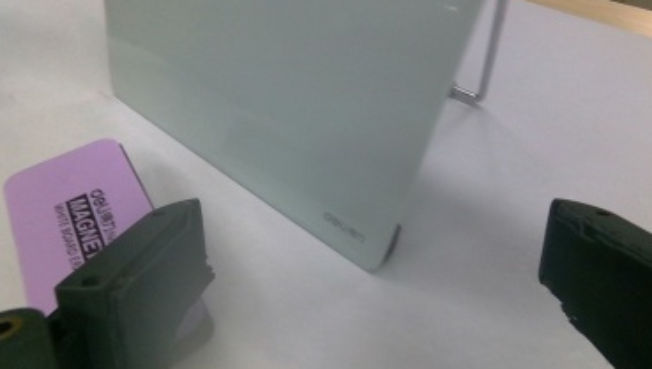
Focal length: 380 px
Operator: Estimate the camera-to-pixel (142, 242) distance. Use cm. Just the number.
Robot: 7.4
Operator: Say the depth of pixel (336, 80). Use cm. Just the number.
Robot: 14.6
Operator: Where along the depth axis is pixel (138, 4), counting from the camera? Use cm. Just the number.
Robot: 20.8
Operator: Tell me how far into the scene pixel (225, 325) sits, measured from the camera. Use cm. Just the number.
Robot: 15.5
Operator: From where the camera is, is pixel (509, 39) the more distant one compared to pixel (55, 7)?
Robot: nope
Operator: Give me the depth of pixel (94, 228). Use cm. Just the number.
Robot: 15.4
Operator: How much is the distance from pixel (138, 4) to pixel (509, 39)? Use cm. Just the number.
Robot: 25.6
